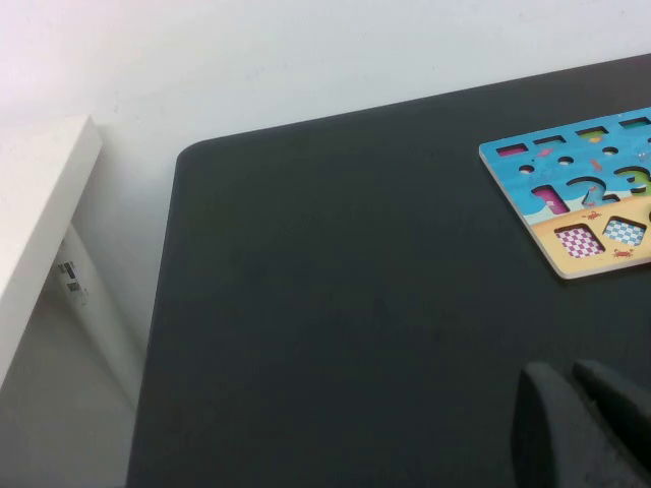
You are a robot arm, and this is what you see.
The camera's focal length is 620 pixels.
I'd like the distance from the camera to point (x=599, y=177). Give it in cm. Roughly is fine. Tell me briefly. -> The range from the camera to point (x=599, y=177) is 52 cm.
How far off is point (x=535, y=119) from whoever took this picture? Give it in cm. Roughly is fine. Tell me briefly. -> The distance from the camera to point (x=535, y=119) is 61 cm.
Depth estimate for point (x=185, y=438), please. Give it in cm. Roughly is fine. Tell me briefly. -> Point (x=185, y=438) appears at a camera distance of 39 cm.
